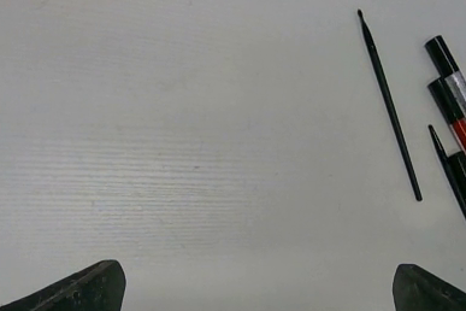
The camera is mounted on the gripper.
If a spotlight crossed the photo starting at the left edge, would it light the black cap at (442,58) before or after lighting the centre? after
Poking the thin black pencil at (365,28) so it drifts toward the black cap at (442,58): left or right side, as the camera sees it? left
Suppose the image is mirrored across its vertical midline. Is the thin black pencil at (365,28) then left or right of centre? left
